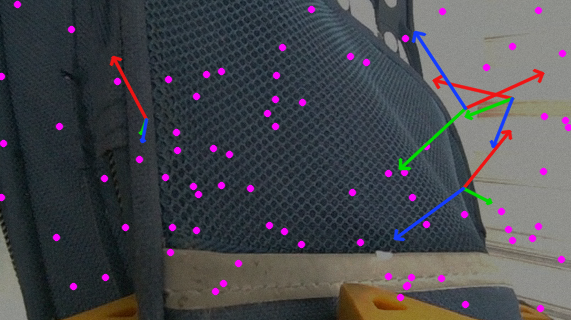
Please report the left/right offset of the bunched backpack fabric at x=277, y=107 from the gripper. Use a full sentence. Laterally, the bunched backpack fabric at x=277, y=107 lies away from the gripper tips by 3 mm right.
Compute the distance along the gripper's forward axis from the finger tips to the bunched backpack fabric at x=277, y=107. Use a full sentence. Ignoring sideways offset, the bunched backpack fabric at x=277, y=107 is ahead of the fingertips along the approach axis by 19 mm.
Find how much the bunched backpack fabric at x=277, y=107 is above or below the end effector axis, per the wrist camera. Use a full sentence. In the wrist camera image, the vertical offset of the bunched backpack fabric at x=277, y=107 from the gripper's pointing line is 40 mm up.
